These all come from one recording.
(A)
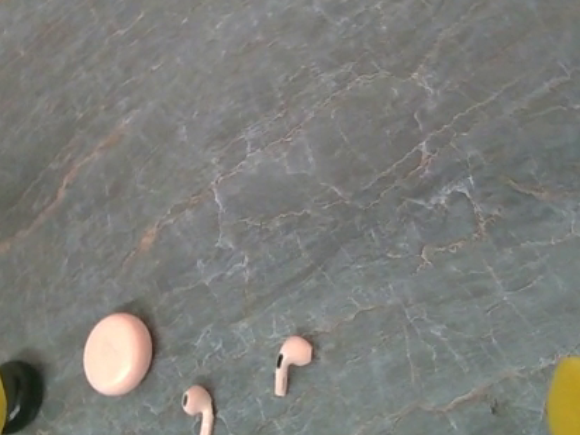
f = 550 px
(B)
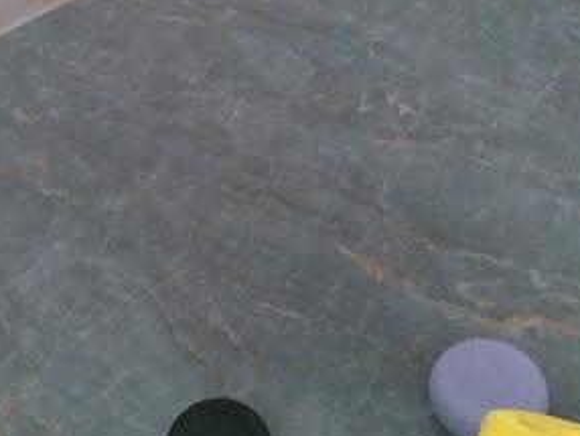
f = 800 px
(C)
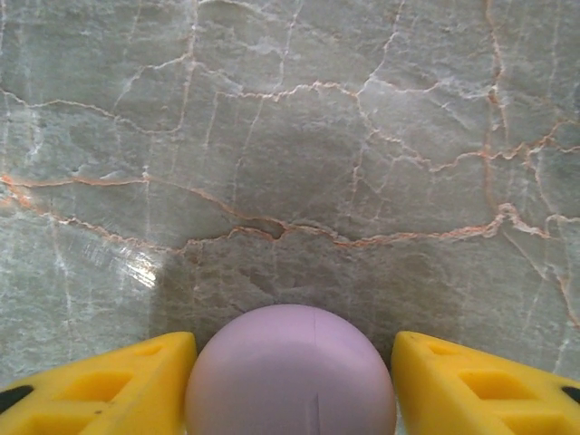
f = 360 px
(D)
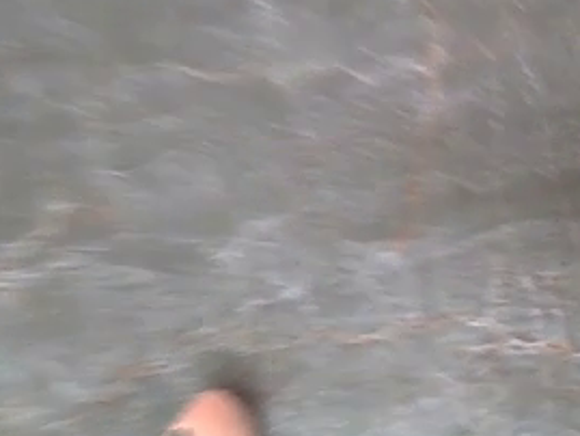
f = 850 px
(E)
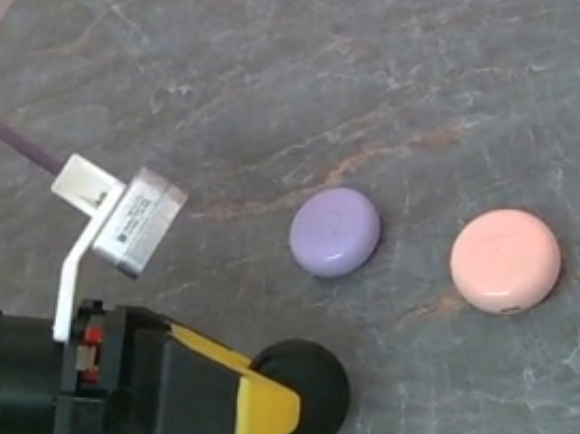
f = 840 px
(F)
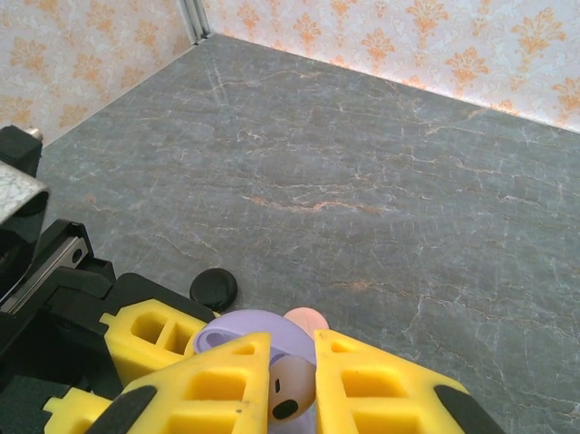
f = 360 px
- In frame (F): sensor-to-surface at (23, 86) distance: 58.6 cm
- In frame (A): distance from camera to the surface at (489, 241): 26.9 cm
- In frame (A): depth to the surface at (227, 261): 34.2 cm
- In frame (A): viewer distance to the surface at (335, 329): 29.6 cm
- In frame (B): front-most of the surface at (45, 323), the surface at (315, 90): the surface at (45, 323)
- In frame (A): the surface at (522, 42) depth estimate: 28.6 cm
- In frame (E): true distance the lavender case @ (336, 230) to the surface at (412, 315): 5.8 cm
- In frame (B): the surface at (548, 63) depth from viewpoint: 52.9 cm
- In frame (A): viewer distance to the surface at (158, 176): 39.1 cm
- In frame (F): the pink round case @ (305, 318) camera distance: 32.8 cm
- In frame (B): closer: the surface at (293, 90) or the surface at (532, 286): the surface at (532, 286)
